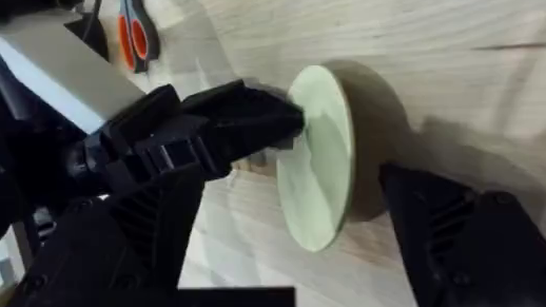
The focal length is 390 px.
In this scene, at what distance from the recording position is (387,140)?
8.93 inches

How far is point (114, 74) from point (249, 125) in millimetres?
124

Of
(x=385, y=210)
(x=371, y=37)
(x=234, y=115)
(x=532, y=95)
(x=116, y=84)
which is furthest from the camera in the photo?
(x=116, y=84)

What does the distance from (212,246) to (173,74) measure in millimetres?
195

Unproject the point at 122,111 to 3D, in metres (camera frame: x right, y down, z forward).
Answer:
(-0.106, -0.030, 0.275)

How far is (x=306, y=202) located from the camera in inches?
10.10

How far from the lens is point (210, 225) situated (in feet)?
1.42

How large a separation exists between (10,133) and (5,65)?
0.05 m

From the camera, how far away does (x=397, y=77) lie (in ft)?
0.69

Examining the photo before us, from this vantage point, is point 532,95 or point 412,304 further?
point 412,304

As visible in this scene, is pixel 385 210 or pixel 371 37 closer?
pixel 371 37

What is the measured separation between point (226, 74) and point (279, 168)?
3.96 inches

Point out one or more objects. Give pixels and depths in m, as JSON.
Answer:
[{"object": "cream plate", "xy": [317, 158], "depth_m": 0.242}]

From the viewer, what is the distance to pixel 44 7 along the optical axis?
0.956ft

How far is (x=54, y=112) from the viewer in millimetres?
286

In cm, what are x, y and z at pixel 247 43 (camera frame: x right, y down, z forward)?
(-2.0, -8.7, 30.5)

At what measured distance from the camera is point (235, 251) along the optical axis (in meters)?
0.40

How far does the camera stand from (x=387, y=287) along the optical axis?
0.840 ft
